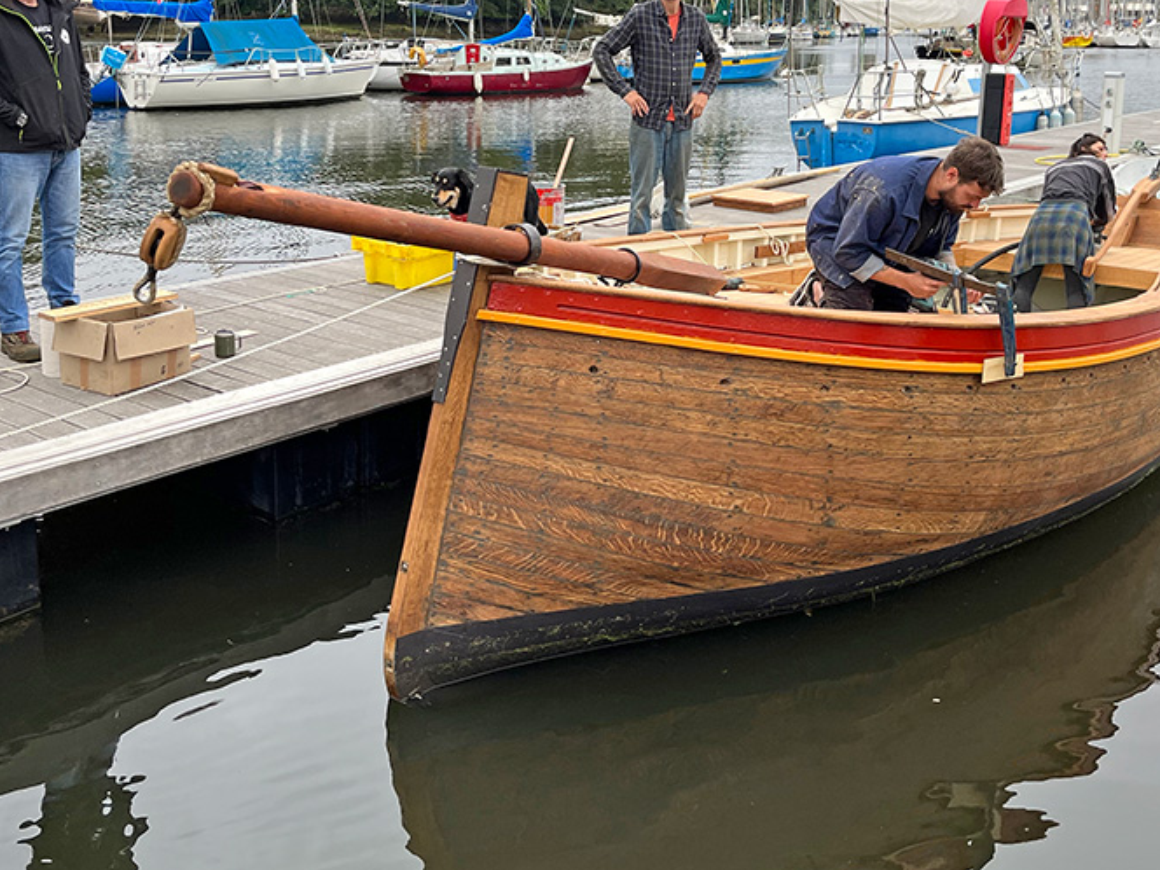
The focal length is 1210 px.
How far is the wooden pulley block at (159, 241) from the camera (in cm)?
313.1
